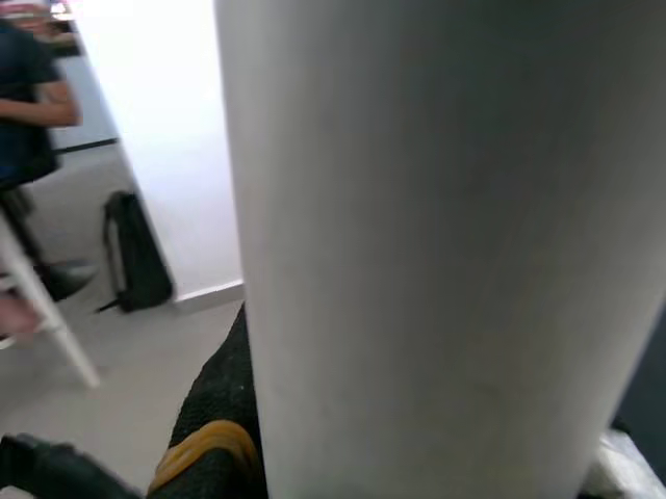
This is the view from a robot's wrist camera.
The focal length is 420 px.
Query: Compute the depth of the point at (327, 369) in camera coordinates.
A: 6.0 centimetres
B: 12.2 centimetres
C: 24.9 centimetres
D: 50.7 centimetres
Result: A
Query: the depth at the point at (229, 463)?
A: 13.1 centimetres
B: 6.0 centimetres
C: 8.9 centimetres
Result: B
Query: dist the point at (308, 112) to the point at (327, 369)?
A: 3.5 centimetres
B: 1.1 centimetres
C: 2.0 centimetres
D: 0.7 centimetres
Result: A
